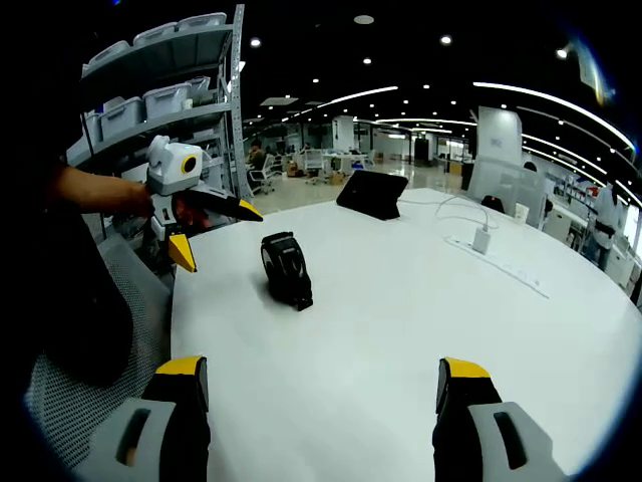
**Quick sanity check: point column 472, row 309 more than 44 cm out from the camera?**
nope

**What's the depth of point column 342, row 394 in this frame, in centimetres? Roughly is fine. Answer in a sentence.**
It's roughly 17 cm from the lens.

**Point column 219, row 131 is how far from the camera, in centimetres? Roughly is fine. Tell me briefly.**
Somewhere near 120 cm.

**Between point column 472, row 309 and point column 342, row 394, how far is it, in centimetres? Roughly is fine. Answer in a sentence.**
I get 23 cm.

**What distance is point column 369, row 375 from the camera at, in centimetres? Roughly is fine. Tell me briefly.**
Around 19 cm.

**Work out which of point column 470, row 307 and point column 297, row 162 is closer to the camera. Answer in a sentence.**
Pretty sure it's point column 470, row 307.

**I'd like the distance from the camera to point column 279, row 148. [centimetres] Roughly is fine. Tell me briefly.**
510 cm.

